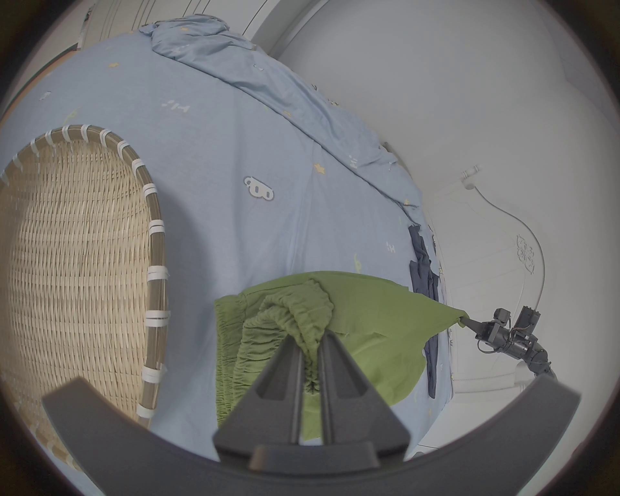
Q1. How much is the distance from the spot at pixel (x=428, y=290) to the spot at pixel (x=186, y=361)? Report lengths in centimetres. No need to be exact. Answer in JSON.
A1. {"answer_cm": 76}

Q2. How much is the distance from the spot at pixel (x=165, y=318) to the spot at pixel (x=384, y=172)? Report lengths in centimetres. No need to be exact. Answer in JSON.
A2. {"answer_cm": 70}

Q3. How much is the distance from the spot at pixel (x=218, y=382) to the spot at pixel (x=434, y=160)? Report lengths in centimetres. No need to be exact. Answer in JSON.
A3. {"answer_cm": 182}

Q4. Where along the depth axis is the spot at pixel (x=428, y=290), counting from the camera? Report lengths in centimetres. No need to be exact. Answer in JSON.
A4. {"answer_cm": 58}

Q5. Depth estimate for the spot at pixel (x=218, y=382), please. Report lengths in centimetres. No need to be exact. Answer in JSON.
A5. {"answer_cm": 12}

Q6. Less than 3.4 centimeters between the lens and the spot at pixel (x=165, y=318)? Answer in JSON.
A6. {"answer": false}

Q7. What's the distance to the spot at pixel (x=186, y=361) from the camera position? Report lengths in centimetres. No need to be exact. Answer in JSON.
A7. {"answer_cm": 12}

